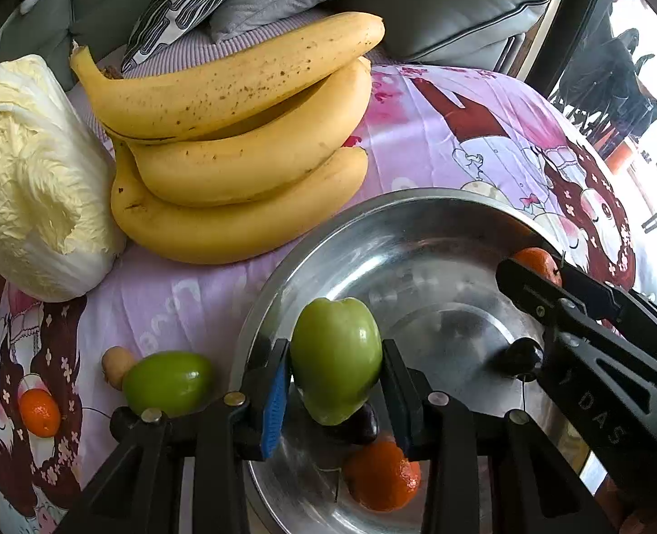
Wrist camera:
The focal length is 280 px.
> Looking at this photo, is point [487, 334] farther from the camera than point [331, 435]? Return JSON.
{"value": true}
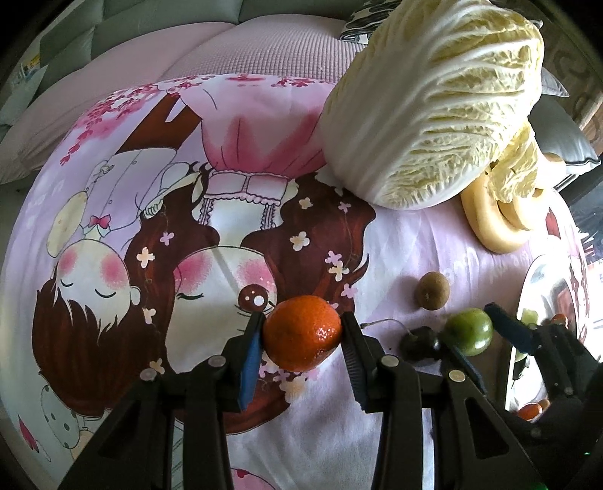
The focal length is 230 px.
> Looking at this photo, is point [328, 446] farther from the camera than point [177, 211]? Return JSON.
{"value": false}
